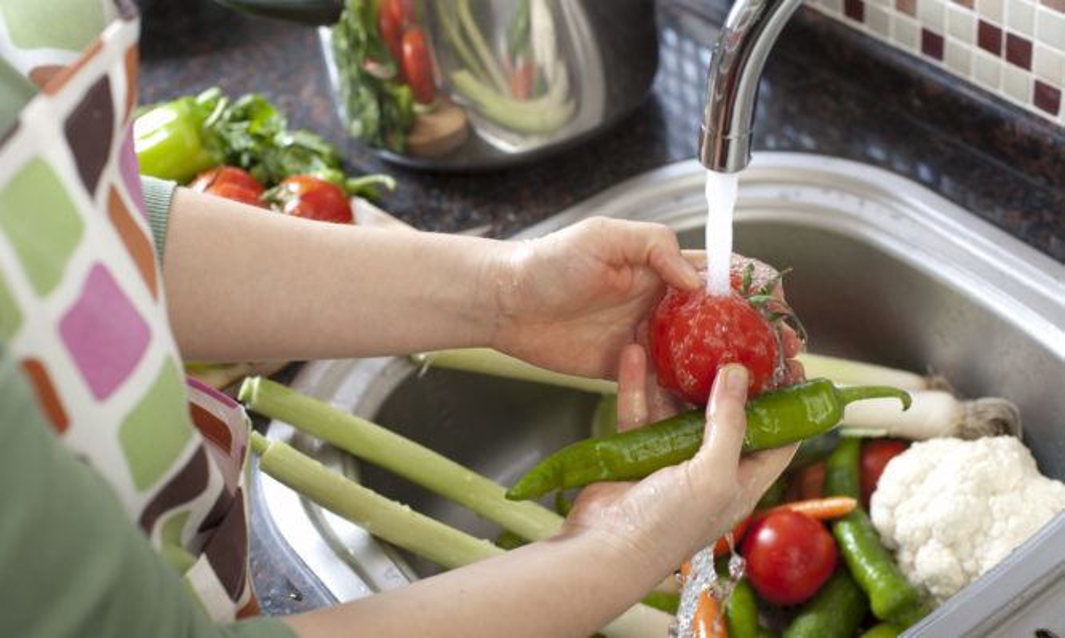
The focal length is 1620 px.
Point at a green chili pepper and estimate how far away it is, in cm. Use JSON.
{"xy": [690, 430], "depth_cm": 81.6}
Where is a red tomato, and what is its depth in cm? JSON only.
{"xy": [712, 342], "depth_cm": 79.7}
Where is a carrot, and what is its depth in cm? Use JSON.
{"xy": [814, 507], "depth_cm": 93.9}
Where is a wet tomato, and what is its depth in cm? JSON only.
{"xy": [789, 557], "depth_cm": 91.1}
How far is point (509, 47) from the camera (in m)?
0.99
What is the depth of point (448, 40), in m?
0.99
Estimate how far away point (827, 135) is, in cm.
106.8
